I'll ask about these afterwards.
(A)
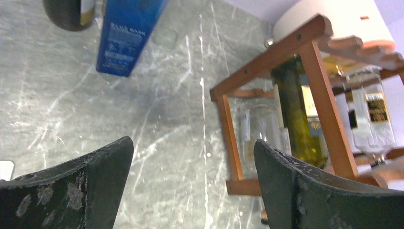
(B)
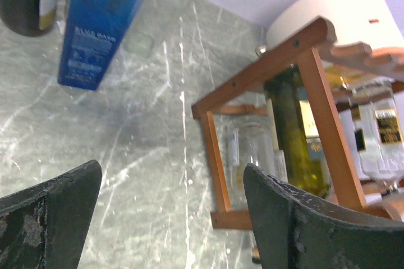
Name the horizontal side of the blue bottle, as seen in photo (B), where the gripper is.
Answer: Right
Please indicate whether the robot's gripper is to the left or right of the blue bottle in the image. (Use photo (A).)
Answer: Right
